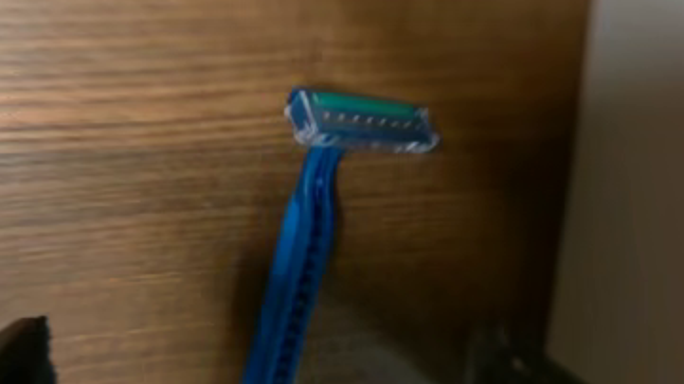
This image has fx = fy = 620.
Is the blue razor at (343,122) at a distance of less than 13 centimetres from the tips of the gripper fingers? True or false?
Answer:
True
